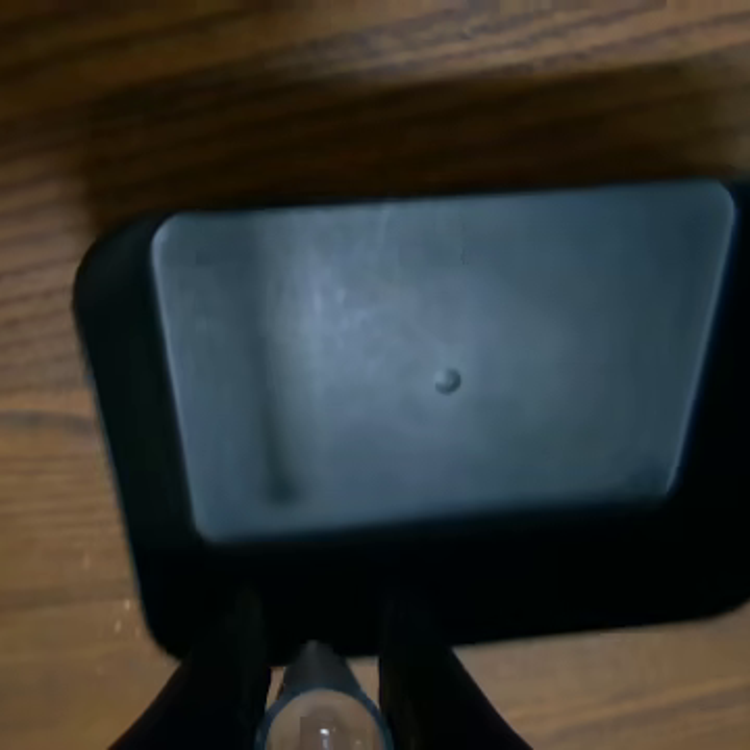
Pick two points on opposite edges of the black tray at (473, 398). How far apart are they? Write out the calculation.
Actual size ≈ 13.1 cm
Edges: (479, 196), (508, 636)
Size in the image = sqrt((508 - 479)^2 + (636 - 196)^2) = 441 px
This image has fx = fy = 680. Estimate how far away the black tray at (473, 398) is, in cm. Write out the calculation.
Depth = focal length * actual size / size in the image = 680 * 13.1 / 441 = 20.2 cm
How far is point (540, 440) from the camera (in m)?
0.214
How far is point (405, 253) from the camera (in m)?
0.184
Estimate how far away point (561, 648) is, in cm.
26.2
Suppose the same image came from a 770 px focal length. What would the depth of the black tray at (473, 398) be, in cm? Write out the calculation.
Depth = focal length * actual size / size in the image = 770 * 13.1 / 441 = 22.9 cm
